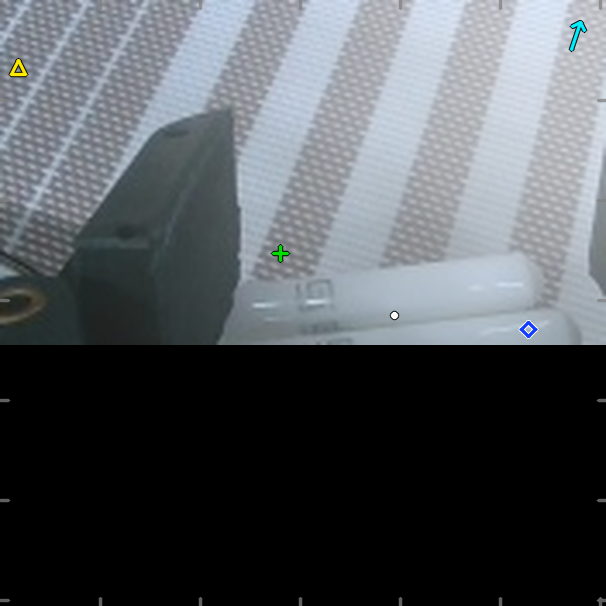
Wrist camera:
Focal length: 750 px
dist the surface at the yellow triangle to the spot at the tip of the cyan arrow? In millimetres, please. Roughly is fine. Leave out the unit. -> 124
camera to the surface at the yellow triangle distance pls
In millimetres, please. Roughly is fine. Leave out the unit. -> 164
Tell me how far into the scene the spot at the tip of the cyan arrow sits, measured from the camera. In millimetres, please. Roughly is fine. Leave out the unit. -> 165
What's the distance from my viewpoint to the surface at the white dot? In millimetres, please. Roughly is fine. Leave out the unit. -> 120
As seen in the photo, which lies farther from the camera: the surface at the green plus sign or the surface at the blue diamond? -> surface at the green plus sign
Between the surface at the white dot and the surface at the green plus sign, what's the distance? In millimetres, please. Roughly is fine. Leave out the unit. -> 33
